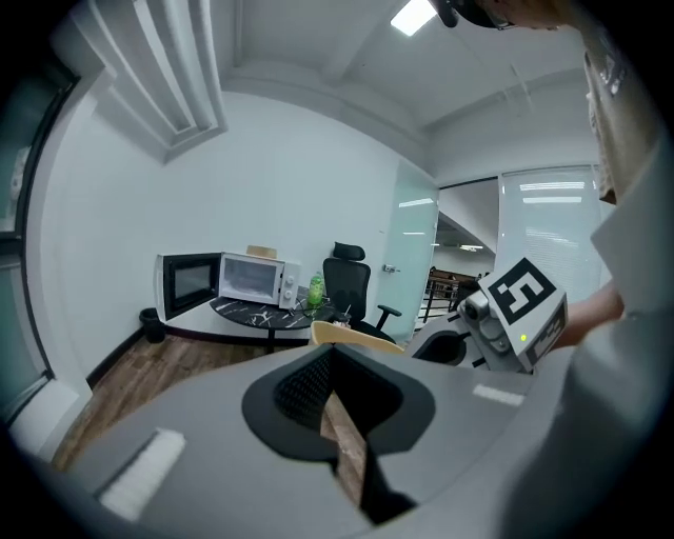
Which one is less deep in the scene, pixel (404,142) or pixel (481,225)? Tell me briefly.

pixel (404,142)

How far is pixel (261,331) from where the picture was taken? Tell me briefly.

Around 1.44 metres.

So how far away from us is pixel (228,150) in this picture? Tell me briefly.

1.07 metres from the camera.

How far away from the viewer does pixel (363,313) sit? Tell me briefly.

1.50 metres or so.

